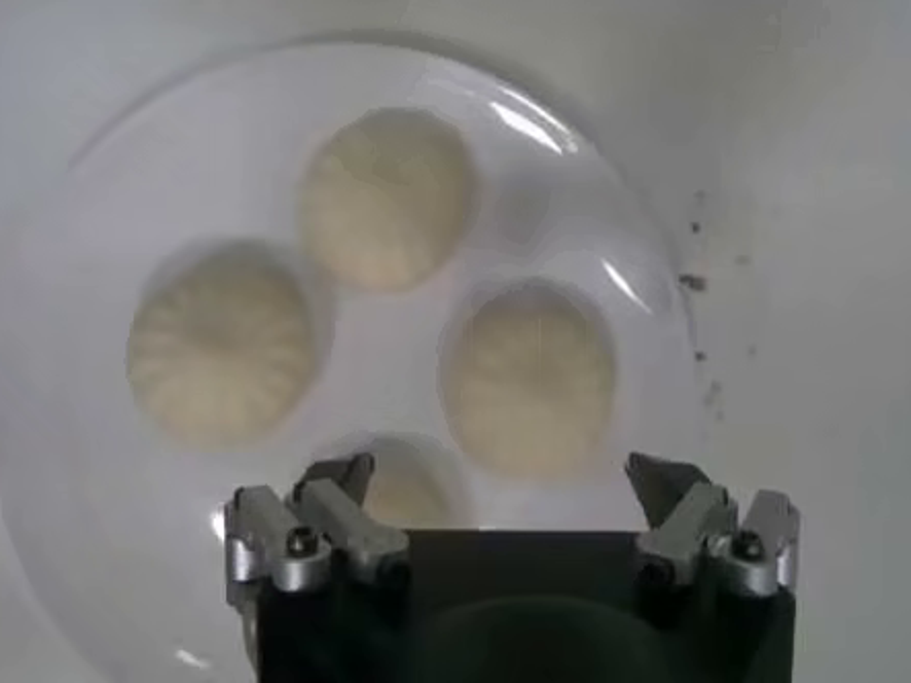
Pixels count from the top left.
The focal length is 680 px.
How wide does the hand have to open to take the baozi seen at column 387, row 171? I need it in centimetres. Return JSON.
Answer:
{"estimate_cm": 7.5}
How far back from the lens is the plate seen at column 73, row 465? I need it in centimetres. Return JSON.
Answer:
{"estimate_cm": 28.8}
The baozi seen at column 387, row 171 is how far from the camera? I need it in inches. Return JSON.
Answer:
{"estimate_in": 12.2}
